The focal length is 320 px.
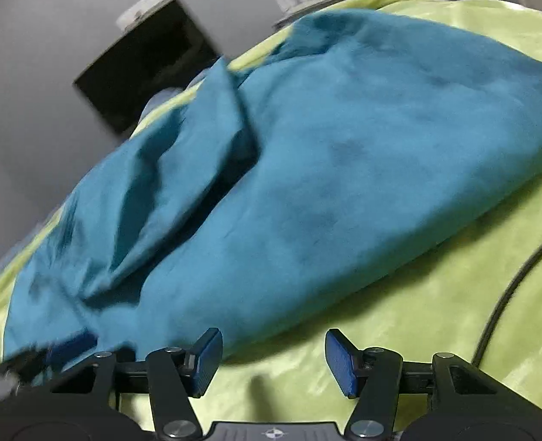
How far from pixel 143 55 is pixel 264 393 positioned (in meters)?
1.942

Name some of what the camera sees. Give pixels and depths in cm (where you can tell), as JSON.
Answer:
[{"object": "black cable", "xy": [530, 261]}, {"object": "green blanket", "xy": [464, 303], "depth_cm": 12.7}]

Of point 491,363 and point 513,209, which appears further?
point 513,209

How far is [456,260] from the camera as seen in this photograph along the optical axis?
0.461 feet

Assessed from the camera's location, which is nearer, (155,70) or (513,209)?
(513,209)

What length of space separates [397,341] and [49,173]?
8.851ft

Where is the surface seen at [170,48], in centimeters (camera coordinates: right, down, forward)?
(-57.2, -100.4, 160.1)

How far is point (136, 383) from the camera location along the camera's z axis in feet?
0.257

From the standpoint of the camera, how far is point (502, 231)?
5.29 inches

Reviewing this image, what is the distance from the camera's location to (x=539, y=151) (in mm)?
131

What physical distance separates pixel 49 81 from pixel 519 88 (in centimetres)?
250.4

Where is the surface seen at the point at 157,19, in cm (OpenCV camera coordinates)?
(-63.6, -116.2, 149.0)

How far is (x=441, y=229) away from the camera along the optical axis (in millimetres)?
143

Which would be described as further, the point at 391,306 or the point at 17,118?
the point at 17,118

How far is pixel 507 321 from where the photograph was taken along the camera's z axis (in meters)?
0.109

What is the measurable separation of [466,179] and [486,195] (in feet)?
0.049

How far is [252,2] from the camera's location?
1.593 m

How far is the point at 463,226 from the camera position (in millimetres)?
145
